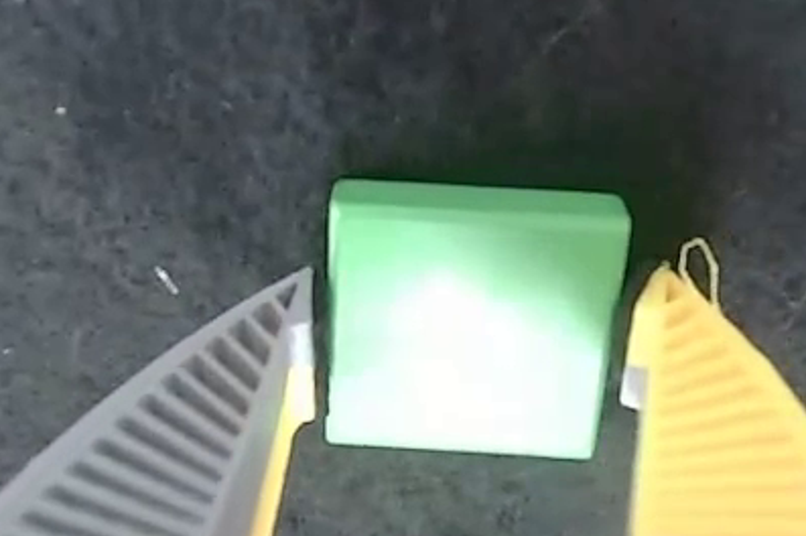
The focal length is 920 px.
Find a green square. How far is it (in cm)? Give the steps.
Location: (474, 293)
Opposite edges: (331, 310), (609, 327)
Size in pixels = sqrt((609 - 331)^2 + (327 - 310)^2) = 279 px
True size ≈ 3.4 cm
Distance from the camera = focal length * true size / size in pixels = 920 * 3.4 / 279 = 11.2 cm
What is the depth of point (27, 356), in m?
0.136
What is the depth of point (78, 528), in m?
0.081
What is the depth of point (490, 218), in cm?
10.8
